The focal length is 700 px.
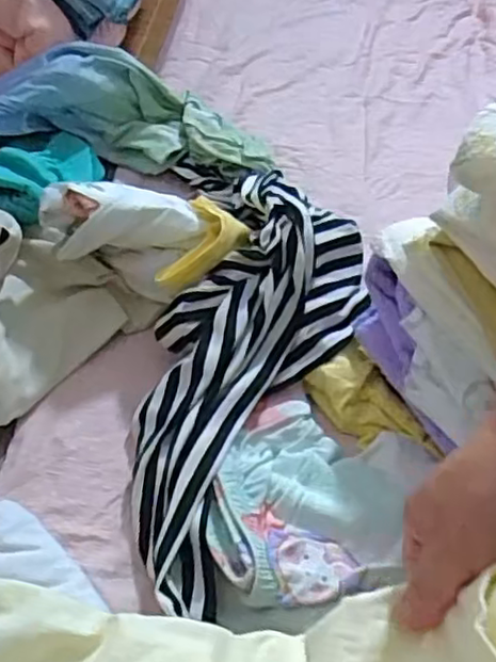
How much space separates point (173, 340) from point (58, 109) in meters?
0.327

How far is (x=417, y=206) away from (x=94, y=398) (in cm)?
43.4

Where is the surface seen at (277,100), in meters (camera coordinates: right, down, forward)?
(0.041, -0.313, 0.925)

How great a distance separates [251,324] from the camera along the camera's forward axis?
581 millimetres

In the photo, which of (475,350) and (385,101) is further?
(385,101)

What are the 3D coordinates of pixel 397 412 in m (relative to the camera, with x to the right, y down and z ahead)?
(0.121, 0.065, 0.588)

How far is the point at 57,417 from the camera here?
567 millimetres

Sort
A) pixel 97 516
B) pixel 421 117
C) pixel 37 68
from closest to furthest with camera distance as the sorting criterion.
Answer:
pixel 97 516 → pixel 37 68 → pixel 421 117

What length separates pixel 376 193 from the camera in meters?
0.814

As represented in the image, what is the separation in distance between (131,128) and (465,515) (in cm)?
59.7

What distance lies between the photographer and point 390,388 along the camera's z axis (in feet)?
1.941

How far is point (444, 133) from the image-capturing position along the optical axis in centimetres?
90.7

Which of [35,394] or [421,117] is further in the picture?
[421,117]

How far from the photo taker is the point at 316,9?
1122mm

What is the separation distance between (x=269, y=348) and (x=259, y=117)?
16.89 inches

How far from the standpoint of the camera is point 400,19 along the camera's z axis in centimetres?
112.5

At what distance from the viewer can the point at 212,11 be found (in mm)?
1073

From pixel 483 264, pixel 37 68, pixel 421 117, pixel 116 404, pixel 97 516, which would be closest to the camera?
pixel 483 264

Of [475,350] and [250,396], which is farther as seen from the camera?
[250,396]

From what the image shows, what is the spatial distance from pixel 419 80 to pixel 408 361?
23.40 inches

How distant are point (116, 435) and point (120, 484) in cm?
4.2

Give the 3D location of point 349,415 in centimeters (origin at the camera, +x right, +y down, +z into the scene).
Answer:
(8.2, 6.7, 58.4)

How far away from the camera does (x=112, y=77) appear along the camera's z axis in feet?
2.440
